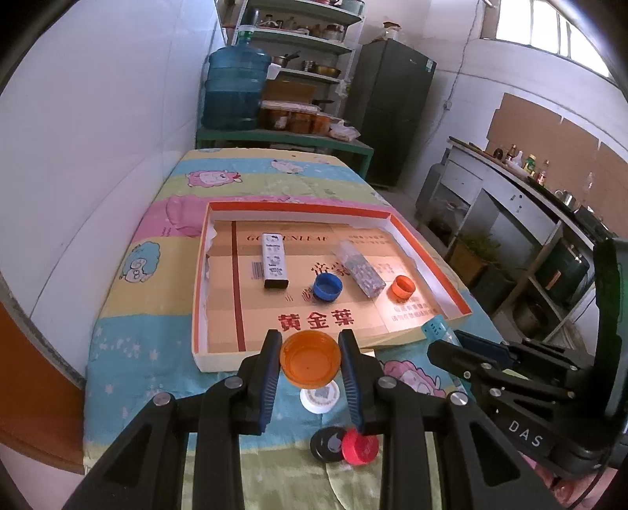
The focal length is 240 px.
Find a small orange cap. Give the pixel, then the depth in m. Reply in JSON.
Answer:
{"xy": [403, 287], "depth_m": 0.290}

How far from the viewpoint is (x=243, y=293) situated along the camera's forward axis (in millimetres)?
233

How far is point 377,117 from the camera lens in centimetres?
168.0

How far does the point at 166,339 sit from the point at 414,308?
0.887ft

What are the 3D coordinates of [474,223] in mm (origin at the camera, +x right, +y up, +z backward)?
(986, 310, -1187)

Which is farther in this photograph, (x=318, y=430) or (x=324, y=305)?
(x=324, y=305)

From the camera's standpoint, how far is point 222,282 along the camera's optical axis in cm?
23.7

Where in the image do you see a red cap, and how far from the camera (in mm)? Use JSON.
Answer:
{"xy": [359, 450], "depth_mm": 131}

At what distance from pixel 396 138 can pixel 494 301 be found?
5.446 feet

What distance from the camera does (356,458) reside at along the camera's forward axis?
12.8 centimetres

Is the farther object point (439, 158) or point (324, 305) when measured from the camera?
point (439, 158)

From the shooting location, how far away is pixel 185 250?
0.265 metres

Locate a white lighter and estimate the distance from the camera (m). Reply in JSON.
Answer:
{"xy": [274, 265], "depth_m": 0.254}

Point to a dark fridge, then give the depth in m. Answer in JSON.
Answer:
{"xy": [392, 110], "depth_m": 1.650}

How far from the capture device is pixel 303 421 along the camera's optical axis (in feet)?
0.516

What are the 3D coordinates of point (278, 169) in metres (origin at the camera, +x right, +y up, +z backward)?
(-0.078, 0.253, -0.539)

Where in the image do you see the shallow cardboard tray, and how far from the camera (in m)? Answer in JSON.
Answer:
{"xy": [220, 359], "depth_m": 0.155}

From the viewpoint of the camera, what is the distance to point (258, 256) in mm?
275

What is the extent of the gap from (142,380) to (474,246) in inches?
58.80

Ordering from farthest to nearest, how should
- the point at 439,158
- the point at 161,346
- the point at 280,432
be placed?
the point at 439,158 → the point at 161,346 → the point at 280,432

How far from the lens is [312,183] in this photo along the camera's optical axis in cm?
50.4

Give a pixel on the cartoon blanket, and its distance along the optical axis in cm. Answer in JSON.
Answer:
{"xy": [137, 345], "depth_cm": 16.4}

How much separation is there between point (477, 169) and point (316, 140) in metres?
0.914
